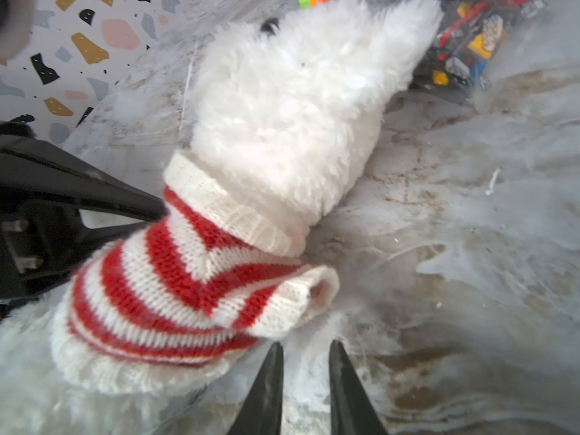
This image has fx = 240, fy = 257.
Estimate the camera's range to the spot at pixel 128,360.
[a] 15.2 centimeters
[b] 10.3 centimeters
[b]
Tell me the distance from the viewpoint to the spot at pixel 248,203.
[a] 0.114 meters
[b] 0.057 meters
[a]
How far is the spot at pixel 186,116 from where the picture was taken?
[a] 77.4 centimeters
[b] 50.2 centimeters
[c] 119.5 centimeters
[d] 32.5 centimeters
[d]
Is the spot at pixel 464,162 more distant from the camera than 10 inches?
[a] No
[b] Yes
[a]
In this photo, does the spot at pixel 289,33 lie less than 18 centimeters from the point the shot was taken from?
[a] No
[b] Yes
[b]
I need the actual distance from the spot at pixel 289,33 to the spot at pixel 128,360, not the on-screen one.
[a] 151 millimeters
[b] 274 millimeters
[a]
